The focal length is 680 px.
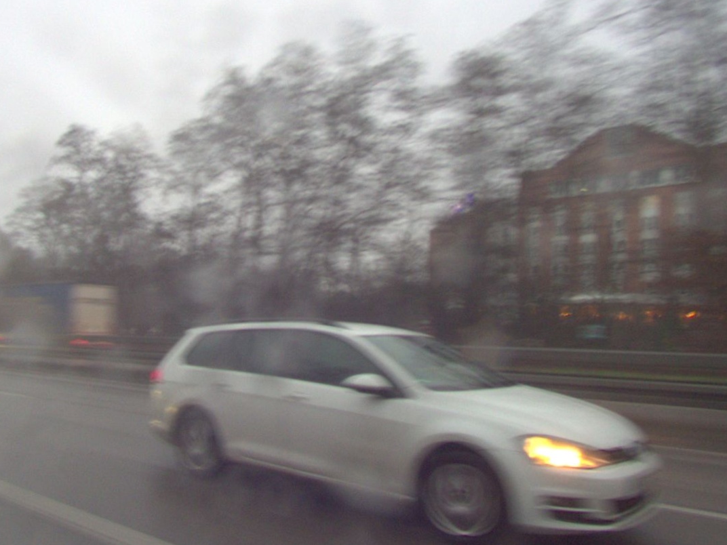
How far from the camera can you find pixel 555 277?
3436 cm

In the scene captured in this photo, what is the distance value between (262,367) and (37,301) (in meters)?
39.1

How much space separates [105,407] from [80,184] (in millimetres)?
51927

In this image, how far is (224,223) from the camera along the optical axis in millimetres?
50536

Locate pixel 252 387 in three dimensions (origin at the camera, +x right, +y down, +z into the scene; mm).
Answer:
(-935, 945, 5630)

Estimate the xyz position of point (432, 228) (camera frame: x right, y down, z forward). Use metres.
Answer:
(3.24, -2.05, 34.06)

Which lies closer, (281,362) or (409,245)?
(281,362)

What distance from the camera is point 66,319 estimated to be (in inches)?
1471

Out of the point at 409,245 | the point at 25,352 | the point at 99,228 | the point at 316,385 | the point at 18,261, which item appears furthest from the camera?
the point at 18,261

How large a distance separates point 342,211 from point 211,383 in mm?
34550

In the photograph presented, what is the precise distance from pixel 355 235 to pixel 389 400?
101ft

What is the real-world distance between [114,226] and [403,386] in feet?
154

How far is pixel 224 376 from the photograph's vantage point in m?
5.80

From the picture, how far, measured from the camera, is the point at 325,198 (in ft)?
145

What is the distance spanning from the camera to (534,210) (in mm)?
30883

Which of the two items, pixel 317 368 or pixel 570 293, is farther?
pixel 570 293

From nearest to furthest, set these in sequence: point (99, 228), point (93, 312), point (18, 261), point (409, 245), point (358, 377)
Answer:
1. point (358, 377)
2. point (93, 312)
3. point (409, 245)
4. point (99, 228)
5. point (18, 261)

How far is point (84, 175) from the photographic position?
58026mm

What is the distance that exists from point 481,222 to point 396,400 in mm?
31294

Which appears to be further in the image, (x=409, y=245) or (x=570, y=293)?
(x=409, y=245)

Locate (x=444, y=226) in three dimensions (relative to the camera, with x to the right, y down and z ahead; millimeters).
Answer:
(3793, -2150, 33778)

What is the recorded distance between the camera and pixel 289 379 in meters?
5.62

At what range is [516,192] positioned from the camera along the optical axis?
3821 centimetres
